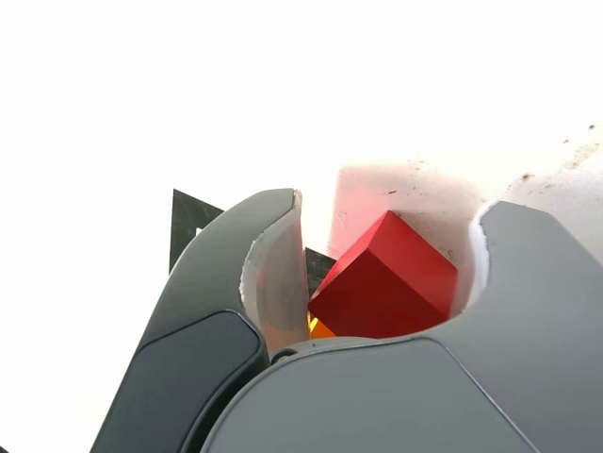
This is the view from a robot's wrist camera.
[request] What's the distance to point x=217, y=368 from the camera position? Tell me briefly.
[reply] Maybe 6.4 cm.
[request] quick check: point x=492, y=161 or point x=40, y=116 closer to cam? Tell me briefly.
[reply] Looks like point x=492, y=161.
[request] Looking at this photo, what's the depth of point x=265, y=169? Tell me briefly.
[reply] Maybe 18.0 cm.
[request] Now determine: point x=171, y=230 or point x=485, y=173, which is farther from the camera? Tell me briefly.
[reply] Point x=171, y=230.
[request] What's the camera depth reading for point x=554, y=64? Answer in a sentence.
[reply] I'd estimate 11.9 cm.
